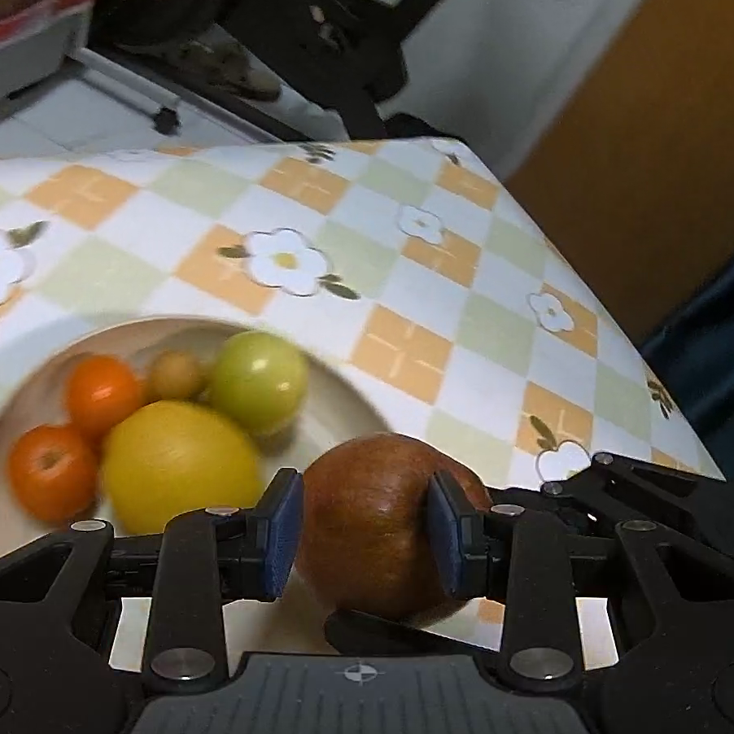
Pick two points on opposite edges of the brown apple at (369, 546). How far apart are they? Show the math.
Real size ≈ 5.2 cm
Opposite edges: (340, 608), (419, 441)
Apparent size = sqrt((419 - 340)^2 + (608 - 441)^2) = 185 px
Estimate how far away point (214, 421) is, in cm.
22.3
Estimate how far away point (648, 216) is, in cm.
75.2
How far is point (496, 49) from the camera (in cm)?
121.0
